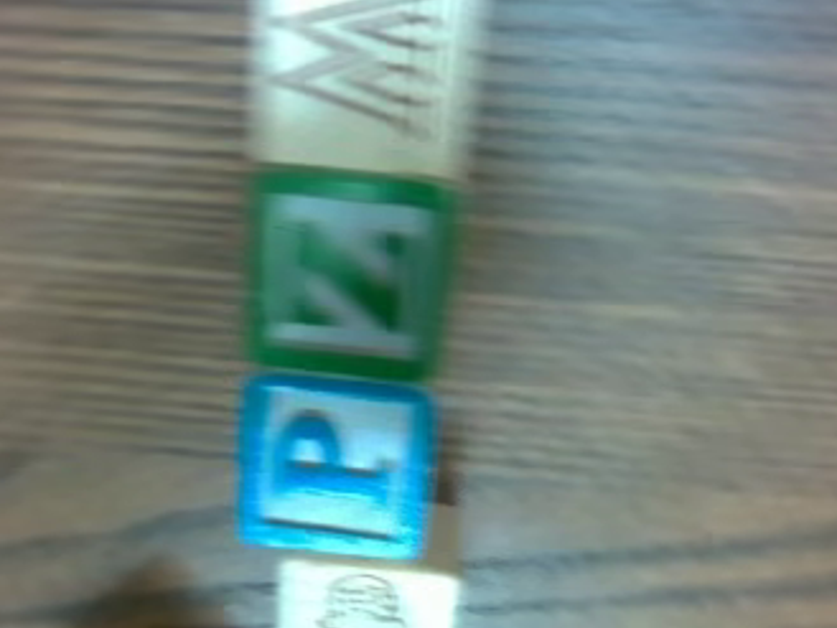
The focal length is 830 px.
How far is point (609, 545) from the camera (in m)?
0.165
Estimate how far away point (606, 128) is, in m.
0.142
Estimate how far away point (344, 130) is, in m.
0.117
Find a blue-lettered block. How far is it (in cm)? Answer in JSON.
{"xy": [339, 436], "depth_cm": 13.0}
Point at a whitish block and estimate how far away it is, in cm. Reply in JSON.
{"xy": [367, 41], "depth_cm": 11.3}
